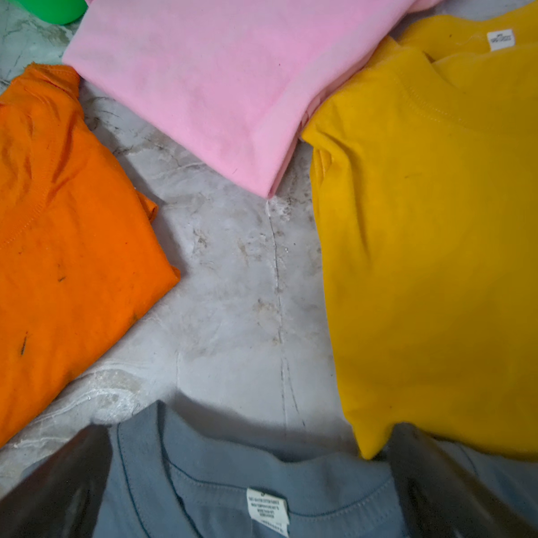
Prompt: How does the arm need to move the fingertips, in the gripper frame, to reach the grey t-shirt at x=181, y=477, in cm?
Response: left by 4.0 centimeters / down by 8.6 centimeters / forward by 3.9 centimeters

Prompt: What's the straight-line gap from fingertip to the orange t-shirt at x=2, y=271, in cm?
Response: 23.8 centimeters

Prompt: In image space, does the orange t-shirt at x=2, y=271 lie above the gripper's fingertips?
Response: yes

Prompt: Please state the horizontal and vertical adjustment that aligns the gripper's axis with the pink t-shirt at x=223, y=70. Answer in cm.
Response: left by 2.3 centimeters / up by 11.0 centimeters

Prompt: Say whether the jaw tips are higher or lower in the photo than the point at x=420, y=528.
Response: higher

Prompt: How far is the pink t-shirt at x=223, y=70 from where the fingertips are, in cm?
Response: 22.7 centimeters

